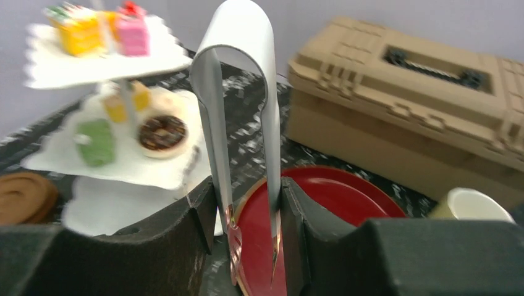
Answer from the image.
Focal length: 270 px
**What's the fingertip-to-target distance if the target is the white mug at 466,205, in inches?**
14.8

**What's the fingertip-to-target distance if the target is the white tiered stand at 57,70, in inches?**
9.6

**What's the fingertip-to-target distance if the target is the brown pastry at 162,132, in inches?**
9.7

